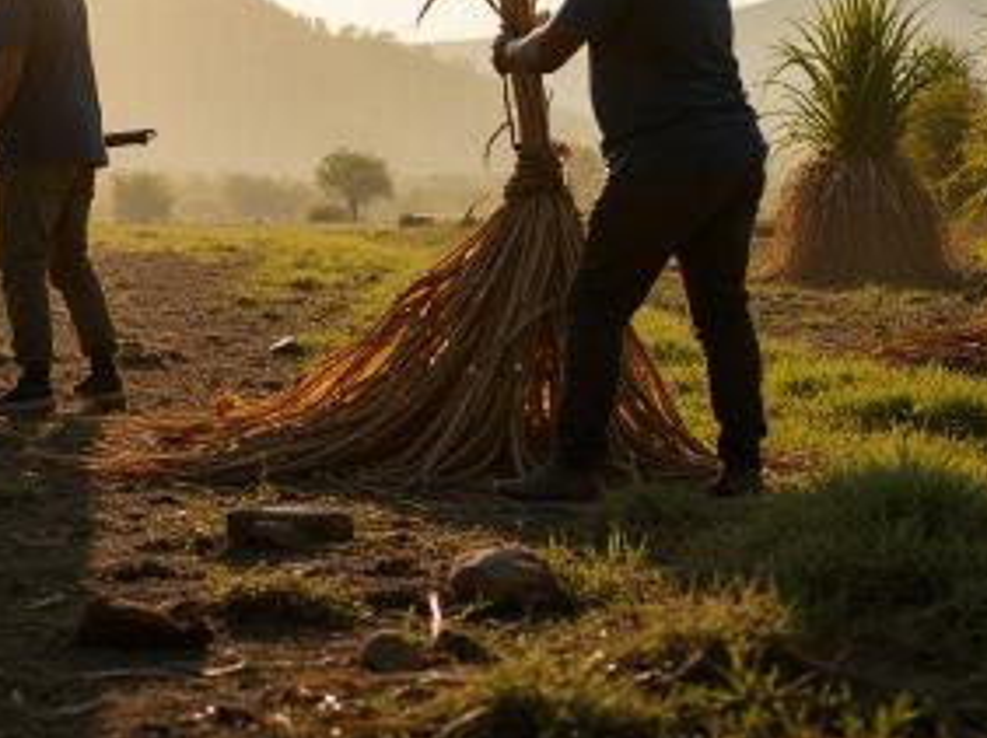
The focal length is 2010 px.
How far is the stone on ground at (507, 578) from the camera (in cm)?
434.4
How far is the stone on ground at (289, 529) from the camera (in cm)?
511.3
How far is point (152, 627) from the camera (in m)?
4.096
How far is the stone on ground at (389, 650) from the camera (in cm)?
391.2
